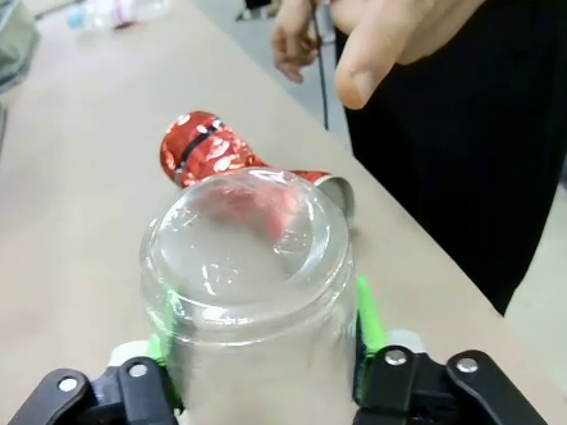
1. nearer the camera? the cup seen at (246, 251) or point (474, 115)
the cup seen at (246, 251)
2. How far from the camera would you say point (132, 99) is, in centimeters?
~44.0 centimeters
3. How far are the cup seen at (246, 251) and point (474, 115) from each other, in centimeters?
~38.8 centimeters
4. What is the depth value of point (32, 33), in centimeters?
~67.0 centimeters
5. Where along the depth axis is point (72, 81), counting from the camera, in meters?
~0.513 meters
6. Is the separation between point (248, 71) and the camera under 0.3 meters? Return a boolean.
false
